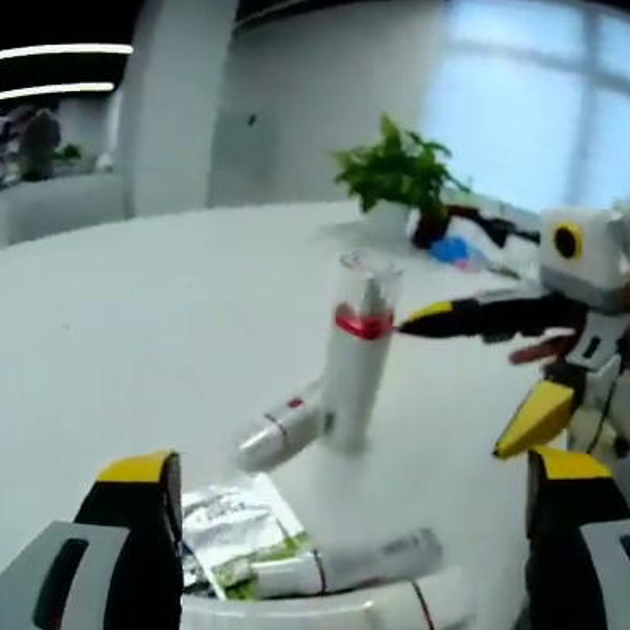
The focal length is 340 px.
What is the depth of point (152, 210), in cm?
235.7
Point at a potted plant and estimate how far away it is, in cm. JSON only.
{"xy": [397, 176], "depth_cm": 86.0}
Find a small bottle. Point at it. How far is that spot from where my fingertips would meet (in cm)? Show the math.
Where the fingertips would meet: pixel (336, 441), depth ≈ 12.4 cm
Small bottle: pixel (365, 309), depth ≈ 23.0 cm
Forward = object depth - fingertip depth = 23.0 - 12.4 = 10.6 cm
Right of the fingertips ≈ 1.8 cm
Down from the fingertips ≈ -5.1 cm
Straight-line distance = √(forward² + right² + down²) = √(10.6² + 1.8² + (-5.1)²) = 11.9 cm
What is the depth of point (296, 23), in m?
2.232
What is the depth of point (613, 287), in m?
0.165
